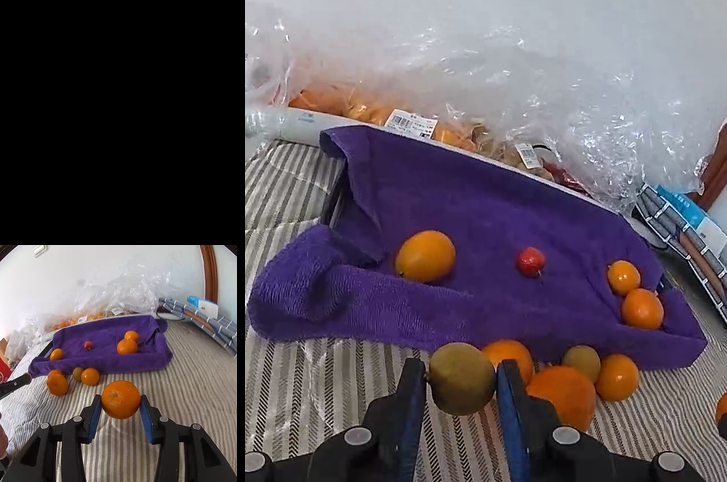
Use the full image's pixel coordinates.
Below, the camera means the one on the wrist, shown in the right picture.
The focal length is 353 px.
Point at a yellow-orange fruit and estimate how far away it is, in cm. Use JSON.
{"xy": [425, 255], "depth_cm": 21.2}
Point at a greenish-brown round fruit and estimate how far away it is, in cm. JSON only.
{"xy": [462, 385], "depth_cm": 11.1}
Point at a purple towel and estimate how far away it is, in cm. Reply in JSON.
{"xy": [466, 203], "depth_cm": 33.1}
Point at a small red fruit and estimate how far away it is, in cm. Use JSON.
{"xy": [531, 261], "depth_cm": 27.0}
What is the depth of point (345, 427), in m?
0.144
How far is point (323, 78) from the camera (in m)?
0.375
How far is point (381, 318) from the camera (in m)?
0.178
